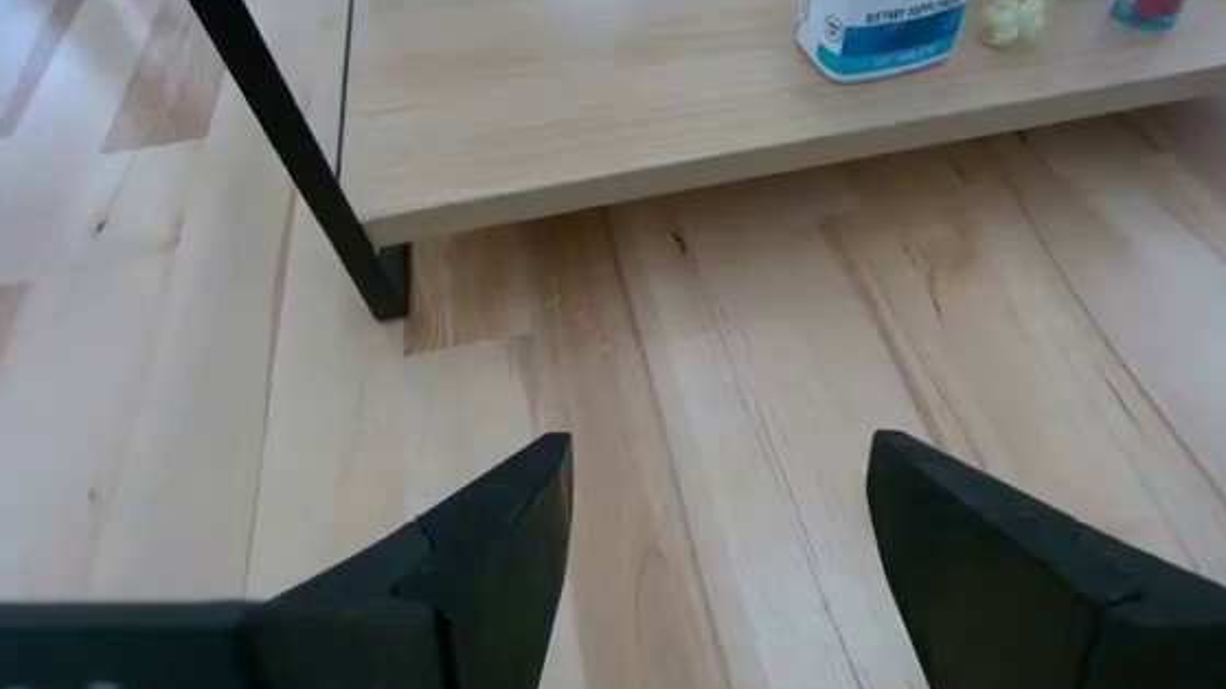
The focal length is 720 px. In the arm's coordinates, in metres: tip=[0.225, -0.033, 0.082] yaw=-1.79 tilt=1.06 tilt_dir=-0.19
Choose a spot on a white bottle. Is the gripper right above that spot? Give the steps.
White bottle: pixel (887, 5)
Spot straight below the gripper: (730, 654)
Offset right in the image ~ 0.056 m
Offset up in the image ~ 0.165 m
Image right, in the arm's axes = (cos(yaw), sin(yaw)) = (cos(-1.79), sin(-1.79)) = (-0.217, -0.976)
Image up, in the arm's axes = (-sin(yaw), cos(yaw)) = (0.976, -0.217)
Move = offset right * image right + offset up * image up = 0.056 * (-0.217, -0.976) + 0.165 * (0.976, -0.217) = (0.149, -0.090) m
New position = tip + move = (0.225, -0.033) + (0.149, -0.090) = (0.374, -0.123) m
Distance to move = sqrt(0.149**2 + (-0.090)**2) = 0.174 m
Lined up (within 0.02 m)? 0.174 >= 0.02, so no
